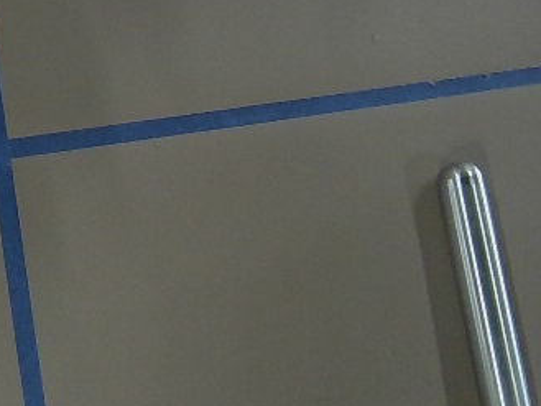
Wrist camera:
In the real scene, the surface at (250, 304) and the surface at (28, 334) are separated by 11.4 cm, point to point.
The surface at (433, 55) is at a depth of 43.3 cm.
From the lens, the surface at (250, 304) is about 40.6 cm away.
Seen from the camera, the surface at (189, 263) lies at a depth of 39.7 cm.
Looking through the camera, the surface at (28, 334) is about 37.6 cm away.
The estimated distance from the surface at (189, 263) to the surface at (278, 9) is 14.4 cm.
